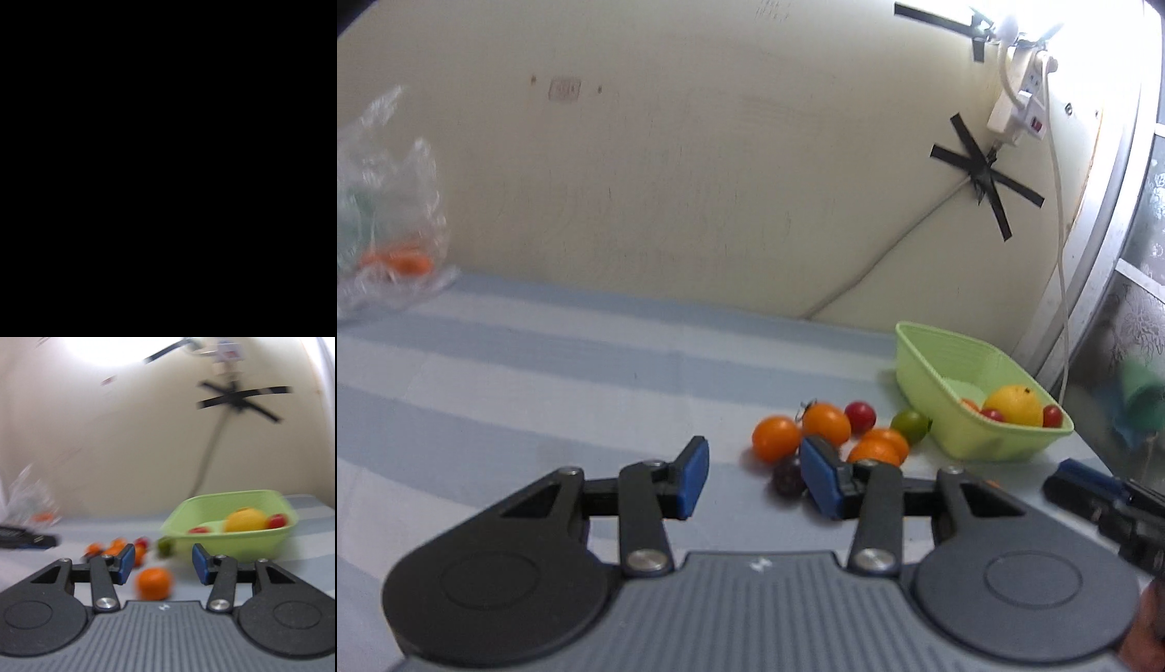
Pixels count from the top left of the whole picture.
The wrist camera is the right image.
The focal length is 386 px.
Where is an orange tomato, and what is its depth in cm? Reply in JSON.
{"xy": [775, 438], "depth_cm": 23.2}
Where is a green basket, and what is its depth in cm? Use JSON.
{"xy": [921, 362], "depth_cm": 31.3}
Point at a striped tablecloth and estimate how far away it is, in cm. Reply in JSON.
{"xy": [543, 373], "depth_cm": 25.6}
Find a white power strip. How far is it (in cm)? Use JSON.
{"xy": [1018, 111], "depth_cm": 31.1}
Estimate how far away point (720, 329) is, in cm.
39.7
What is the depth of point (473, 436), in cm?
18.5
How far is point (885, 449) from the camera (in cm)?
22.8
